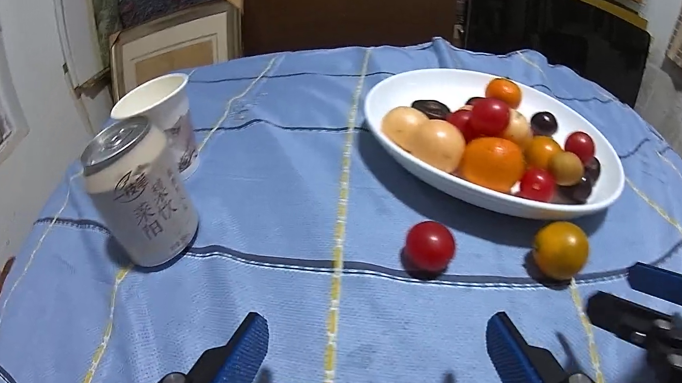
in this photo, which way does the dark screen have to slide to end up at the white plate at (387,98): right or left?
Left.
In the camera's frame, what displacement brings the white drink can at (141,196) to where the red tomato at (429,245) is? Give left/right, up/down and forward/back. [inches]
6.5 inches to the right / 1.1 inches down / 1.2 inches forward.
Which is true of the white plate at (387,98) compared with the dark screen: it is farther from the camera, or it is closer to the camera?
Closer.
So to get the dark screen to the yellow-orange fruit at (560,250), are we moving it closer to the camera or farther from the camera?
Closer.
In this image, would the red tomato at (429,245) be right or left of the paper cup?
Right.
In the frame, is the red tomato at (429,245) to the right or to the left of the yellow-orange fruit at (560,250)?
Left.
